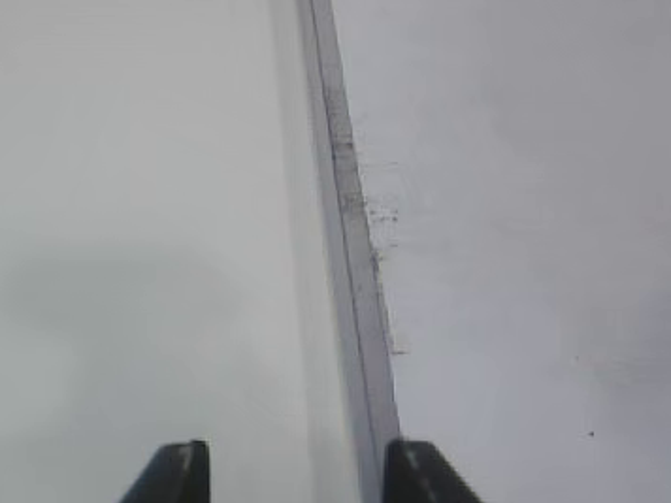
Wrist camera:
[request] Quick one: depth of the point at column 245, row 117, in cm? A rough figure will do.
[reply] It's about 46 centimetres away.
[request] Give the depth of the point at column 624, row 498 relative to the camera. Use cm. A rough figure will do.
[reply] That's 33 centimetres.
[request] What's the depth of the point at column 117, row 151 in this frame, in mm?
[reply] Its depth is about 449 millimetres.
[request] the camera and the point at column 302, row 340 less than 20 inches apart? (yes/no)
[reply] Yes
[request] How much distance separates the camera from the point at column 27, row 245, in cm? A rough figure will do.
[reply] Around 41 centimetres.
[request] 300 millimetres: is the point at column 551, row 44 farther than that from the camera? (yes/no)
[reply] Yes
